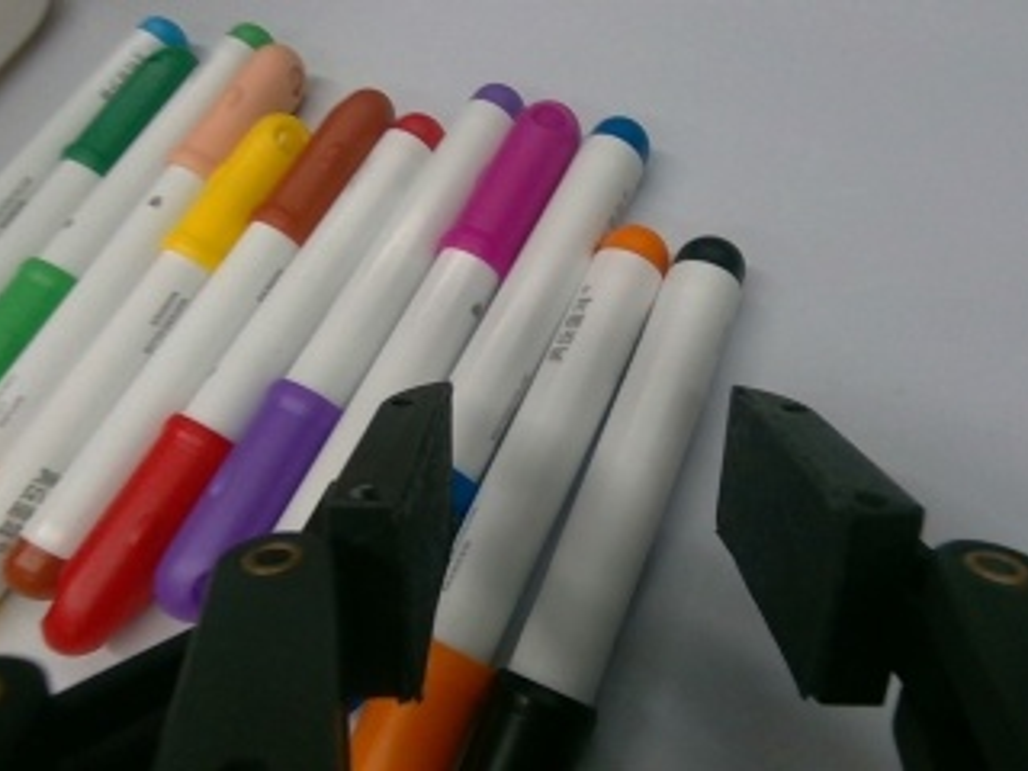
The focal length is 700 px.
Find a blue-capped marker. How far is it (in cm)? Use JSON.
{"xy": [547, 274], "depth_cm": 14.7}
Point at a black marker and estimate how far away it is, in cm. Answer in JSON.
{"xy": [621, 483], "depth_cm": 12.3}
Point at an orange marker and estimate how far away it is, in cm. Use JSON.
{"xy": [531, 496], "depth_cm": 12.6}
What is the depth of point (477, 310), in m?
0.147
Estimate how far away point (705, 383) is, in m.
0.135
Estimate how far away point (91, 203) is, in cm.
17.6
